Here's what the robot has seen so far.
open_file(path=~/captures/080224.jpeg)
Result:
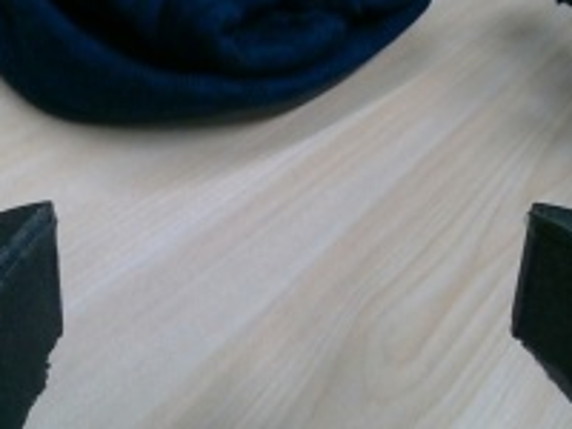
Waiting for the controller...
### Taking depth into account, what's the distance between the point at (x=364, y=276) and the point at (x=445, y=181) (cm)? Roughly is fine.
6

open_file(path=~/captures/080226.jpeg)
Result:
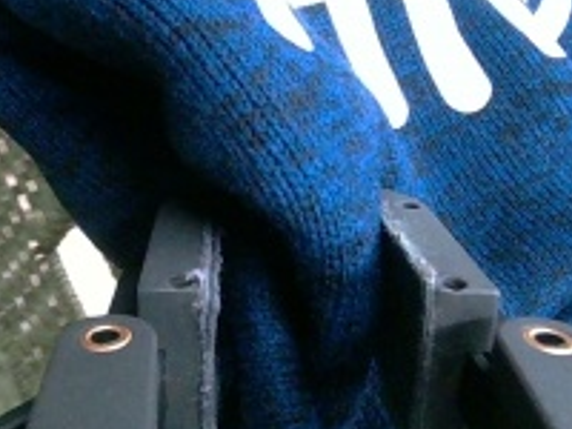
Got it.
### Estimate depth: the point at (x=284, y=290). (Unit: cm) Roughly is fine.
9

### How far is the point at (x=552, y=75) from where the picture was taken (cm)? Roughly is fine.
16

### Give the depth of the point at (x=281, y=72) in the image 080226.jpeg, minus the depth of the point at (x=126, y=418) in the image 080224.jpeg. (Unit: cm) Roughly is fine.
-5

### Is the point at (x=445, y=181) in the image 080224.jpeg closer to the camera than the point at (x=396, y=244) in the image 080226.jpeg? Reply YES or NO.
NO.

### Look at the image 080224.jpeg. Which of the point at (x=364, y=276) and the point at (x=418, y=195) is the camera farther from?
point at (x=418, y=195)

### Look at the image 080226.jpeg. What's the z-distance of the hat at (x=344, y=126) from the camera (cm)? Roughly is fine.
9

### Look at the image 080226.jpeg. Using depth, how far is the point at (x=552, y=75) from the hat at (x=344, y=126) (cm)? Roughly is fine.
9

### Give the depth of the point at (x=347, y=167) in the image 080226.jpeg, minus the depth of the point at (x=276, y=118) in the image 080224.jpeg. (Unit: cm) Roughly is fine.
-14

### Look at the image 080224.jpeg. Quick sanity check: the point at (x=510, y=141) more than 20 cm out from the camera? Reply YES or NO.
YES.

